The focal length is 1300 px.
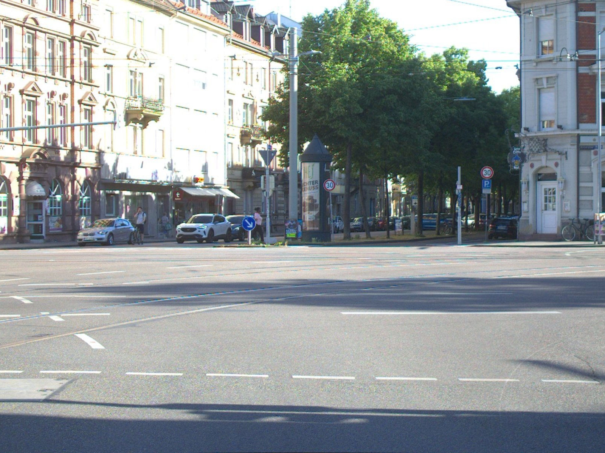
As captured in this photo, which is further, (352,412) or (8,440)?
(352,412)

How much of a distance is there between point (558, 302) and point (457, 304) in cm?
164

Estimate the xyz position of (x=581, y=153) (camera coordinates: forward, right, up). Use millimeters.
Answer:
(57636, 12405, 3225)

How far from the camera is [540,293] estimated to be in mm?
20668

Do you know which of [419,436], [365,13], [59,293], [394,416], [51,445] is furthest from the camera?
[365,13]

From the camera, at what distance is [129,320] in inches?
613

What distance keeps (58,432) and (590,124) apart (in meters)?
51.7

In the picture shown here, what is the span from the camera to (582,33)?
5754 cm

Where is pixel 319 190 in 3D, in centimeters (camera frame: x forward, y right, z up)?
(6523, 86, 183)

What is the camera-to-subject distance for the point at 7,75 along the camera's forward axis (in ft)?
214

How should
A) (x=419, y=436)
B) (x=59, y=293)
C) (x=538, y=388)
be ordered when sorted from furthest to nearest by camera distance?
(x=59, y=293) > (x=538, y=388) > (x=419, y=436)

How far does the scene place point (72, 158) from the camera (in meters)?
71.5

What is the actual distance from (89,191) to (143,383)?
64.2 meters

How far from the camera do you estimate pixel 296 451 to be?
7.85 meters

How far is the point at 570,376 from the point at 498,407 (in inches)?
76.6

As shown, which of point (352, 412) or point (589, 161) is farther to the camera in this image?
point (589, 161)

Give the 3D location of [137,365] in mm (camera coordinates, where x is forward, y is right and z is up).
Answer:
(11479, -1458, -1232)

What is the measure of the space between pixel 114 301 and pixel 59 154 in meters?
52.1

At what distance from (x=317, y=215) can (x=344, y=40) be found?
961cm

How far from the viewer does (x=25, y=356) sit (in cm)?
1202

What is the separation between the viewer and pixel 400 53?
68555 mm

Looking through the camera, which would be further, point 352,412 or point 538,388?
point 538,388

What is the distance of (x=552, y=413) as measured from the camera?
9.32 metres
